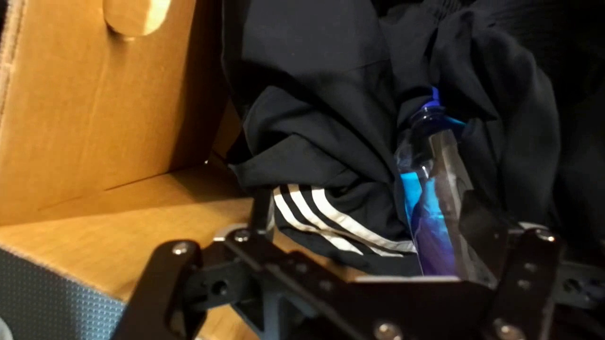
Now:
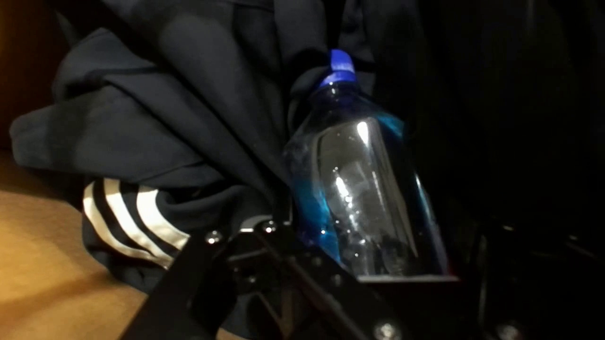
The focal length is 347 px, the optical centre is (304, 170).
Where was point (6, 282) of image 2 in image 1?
hidden
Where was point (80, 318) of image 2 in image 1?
hidden
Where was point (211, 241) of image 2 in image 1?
on the gripper
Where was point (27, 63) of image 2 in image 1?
[200, 108]
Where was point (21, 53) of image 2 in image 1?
[198, 104]
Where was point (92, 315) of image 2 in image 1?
hidden
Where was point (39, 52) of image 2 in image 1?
[204, 99]
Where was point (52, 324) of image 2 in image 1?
hidden
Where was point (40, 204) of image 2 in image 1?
[239, 205]
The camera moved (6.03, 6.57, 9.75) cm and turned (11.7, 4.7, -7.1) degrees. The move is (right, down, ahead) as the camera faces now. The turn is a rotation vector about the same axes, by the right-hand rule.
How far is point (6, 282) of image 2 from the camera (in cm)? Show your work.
Match in image 1: hidden, so can't triangulate
Depth by eye ~ 12.7 cm
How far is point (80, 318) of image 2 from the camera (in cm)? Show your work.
Match in image 1: hidden, so can't triangulate
Depth by eye ~ 13.1 cm
